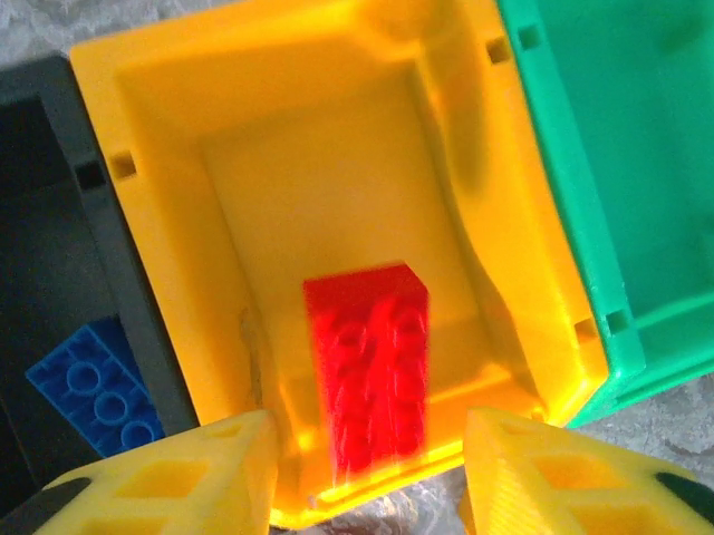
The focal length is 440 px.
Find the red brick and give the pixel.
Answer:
(366, 357)

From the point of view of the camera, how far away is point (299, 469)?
17.5cm

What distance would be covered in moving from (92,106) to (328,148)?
0.323 feet

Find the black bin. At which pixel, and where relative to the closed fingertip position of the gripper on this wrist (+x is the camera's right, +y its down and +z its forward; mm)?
(45, 223), offset (-142, -55, 98)

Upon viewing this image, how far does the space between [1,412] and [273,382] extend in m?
0.123

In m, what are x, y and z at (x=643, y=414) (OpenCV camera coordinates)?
(0.145, 0.075, 0.223)

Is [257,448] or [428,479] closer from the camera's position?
[257,448]

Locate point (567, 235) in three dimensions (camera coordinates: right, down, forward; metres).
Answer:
(0.063, -0.010, 0.134)

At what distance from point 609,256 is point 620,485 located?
3.47 inches

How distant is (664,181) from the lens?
212 mm

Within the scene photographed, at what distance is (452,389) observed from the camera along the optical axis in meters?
0.207

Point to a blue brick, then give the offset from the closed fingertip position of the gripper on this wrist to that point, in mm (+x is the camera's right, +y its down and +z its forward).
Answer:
(95, 385), offset (-101, 9, 69)

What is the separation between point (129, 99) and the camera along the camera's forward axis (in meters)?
0.124

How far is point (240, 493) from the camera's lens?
0.228 feet

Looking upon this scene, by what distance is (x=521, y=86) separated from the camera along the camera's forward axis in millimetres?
129

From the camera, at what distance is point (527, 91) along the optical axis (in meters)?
0.129

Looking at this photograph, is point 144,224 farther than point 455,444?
No

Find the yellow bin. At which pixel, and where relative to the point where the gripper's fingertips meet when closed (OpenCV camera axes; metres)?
[145, 89], offset (-0.066, -0.088, 0.037)

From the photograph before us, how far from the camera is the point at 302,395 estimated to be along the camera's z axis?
20.3 cm

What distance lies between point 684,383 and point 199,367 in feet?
0.780

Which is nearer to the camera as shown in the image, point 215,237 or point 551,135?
point 551,135
